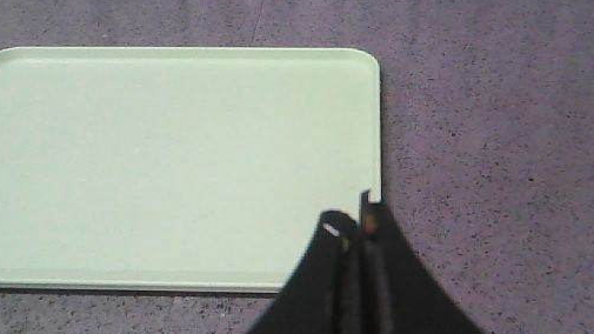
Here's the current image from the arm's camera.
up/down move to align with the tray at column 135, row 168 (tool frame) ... down: 0.135 m
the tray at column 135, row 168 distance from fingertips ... 0.358 m
